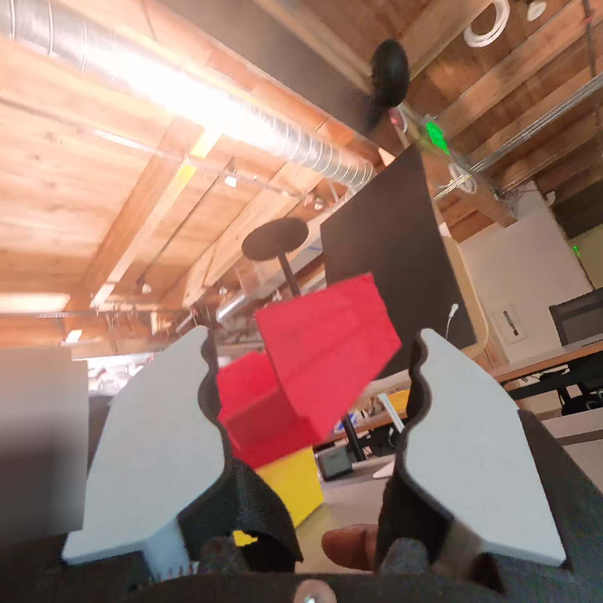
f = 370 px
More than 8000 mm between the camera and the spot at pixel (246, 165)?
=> No
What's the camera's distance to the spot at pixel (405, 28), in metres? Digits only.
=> 3.207
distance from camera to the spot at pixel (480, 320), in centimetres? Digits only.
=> 56.6
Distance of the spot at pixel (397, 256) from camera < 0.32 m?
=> No
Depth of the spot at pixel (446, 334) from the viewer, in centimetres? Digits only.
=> 59.6
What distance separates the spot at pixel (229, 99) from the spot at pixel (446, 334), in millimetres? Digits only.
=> 2157
